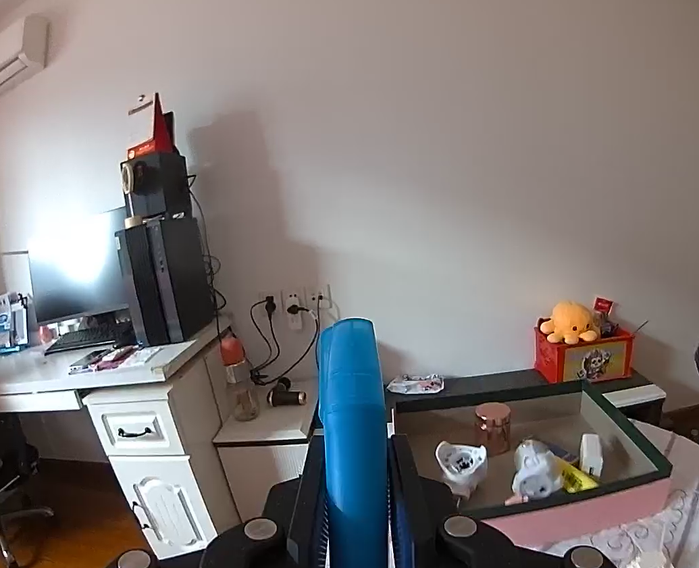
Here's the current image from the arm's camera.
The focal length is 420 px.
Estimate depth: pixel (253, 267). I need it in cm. 144.3 cm
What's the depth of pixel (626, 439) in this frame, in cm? 37.6 cm
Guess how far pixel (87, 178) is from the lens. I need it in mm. 1429 mm
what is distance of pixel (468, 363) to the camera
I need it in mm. 1447 mm
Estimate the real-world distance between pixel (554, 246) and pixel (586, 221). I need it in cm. 16.8 cm
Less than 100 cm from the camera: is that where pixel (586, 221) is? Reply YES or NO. NO
